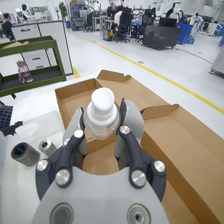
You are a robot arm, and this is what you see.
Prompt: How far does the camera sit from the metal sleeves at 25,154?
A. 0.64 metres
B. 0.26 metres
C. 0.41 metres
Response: B. 0.26 metres

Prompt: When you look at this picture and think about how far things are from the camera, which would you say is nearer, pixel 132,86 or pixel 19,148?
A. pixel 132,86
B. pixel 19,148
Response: B. pixel 19,148

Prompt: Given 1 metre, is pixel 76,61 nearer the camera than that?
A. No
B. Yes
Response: A. No

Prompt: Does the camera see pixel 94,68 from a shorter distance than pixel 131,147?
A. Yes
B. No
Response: B. No

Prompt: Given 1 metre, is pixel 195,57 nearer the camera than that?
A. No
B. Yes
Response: A. No

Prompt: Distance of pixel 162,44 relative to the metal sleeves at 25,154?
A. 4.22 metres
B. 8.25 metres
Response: A. 4.22 metres

